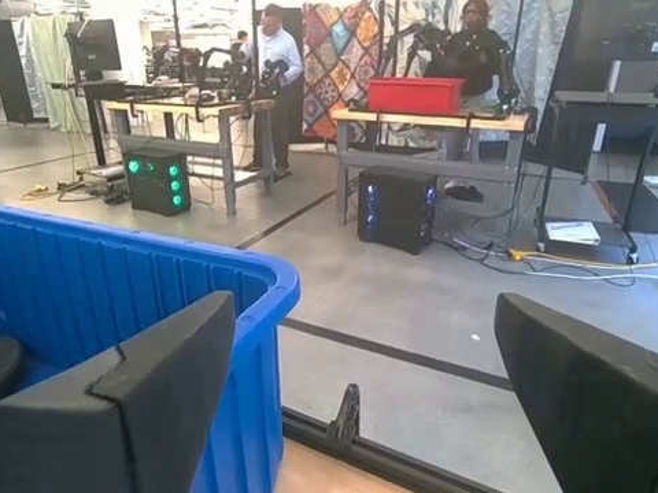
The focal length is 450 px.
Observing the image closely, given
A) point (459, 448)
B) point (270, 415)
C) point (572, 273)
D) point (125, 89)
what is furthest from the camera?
point (125, 89)

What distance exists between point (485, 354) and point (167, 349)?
2055 millimetres

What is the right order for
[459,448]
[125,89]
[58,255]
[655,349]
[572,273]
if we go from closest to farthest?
[58,255] → [459,448] → [655,349] → [572,273] → [125,89]

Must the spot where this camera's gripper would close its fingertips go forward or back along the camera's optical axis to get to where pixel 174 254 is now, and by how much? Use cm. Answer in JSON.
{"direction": "forward", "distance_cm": 29.3}

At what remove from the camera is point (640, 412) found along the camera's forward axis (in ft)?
0.208

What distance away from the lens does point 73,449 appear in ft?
0.164

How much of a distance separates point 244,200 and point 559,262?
253.1 centimetres

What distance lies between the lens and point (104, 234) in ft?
1.421

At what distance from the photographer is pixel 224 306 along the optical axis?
0.098m

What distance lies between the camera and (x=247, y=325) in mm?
278

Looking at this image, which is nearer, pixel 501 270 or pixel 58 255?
pixel 58 255

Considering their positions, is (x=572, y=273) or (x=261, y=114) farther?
(x=261, y=114)

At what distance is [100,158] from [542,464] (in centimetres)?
439.6

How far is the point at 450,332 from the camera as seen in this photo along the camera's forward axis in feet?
6.880

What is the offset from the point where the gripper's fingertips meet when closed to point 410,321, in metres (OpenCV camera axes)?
(0.391, 0.349, 2.074)

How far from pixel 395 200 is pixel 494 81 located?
41.82 inches

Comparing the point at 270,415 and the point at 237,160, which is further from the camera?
the point at 237,160

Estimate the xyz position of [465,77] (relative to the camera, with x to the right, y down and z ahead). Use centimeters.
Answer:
(90.0, -111.9, 291.0)

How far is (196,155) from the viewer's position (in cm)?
347.3

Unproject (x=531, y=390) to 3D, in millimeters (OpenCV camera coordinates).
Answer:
(41, 30, 91)

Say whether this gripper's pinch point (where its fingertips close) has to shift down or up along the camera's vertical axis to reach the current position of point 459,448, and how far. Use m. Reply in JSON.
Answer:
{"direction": "down", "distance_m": 0.659}

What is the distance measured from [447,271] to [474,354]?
808mm

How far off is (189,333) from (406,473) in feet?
1.216

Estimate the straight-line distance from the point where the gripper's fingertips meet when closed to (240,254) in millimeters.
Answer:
282

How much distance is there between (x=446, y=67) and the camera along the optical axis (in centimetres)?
296.3

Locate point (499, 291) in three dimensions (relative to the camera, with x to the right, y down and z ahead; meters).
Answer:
(0.945, 0.246, 2.454)

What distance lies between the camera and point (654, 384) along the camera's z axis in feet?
0.205
